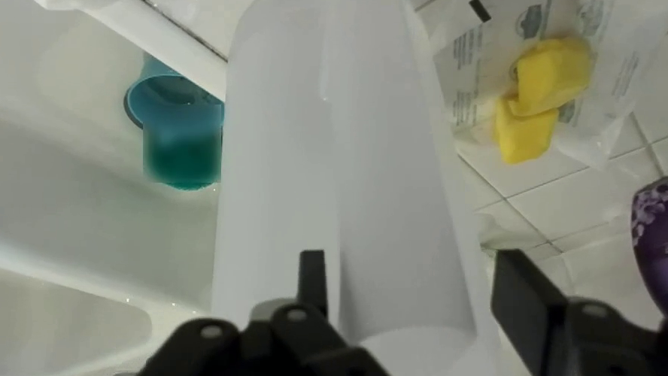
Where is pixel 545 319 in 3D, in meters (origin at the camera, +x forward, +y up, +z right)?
(0.131, -0.031, 0.050)

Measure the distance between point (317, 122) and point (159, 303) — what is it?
590 millimetres

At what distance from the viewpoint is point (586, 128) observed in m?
0.373

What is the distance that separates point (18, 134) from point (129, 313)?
0.331 meters

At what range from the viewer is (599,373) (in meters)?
0.094

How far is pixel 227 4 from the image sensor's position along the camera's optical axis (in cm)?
29.4

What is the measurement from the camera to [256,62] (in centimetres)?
24.3

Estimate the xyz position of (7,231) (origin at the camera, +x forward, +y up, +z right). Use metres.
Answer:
(0.593, -0.048, -0.360)

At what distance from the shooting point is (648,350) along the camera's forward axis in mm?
117

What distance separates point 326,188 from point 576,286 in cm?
46.6

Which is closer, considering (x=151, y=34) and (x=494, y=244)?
(x=151, y=34)

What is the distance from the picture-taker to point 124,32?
11.98 inches

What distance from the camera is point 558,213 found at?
0.516 metres

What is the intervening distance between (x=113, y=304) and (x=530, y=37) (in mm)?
774

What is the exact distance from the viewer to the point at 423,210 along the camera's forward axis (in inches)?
7.30

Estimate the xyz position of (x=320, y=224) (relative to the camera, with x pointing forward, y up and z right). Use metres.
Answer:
(0.189, -0.013, -0.005)

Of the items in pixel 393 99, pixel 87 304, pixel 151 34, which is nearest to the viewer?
pixel 393 99

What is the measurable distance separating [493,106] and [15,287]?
95.6 centimetres

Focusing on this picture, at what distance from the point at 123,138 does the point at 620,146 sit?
1.837 feet

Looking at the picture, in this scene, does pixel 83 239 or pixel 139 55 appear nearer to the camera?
pixel 139 55

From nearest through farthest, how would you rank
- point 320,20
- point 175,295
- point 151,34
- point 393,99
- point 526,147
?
point 393,99 < point 320,20 < point 151,34 < point 526,147 < point 175,295

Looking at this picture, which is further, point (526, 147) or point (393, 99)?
point (526, 147)

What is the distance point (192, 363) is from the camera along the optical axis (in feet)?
0.337
